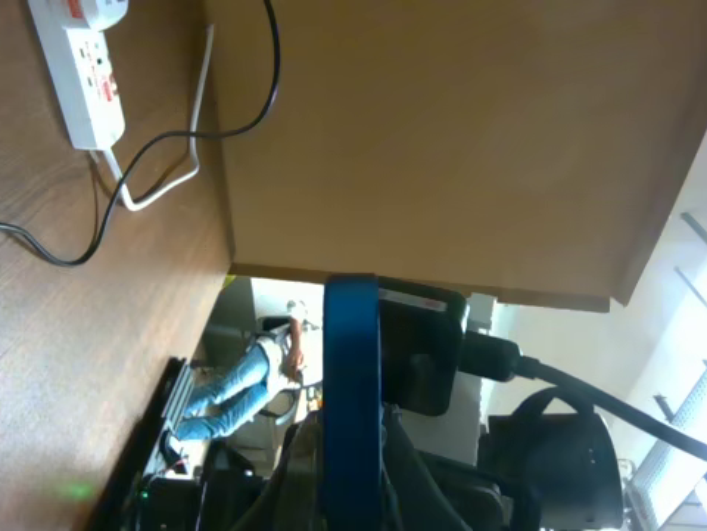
Which is nearest the camera out of the point at column 62, row 145 and the point at column 430, row 356?
[A] the point at column 62, row 145
[B] the point at column 430, row 356
B

What's the straight distance from the point at column 304, row 278 over to the point at column 704, row 179?
[A] 238 centimeters
[B] 718 centimeters
[C] 414 centimeters
[D] 137 centimeters
A

How far from the camera would you say the point at column 240, row 67 is?
[A] 76 centimeters
[B] 53 centimeters
A

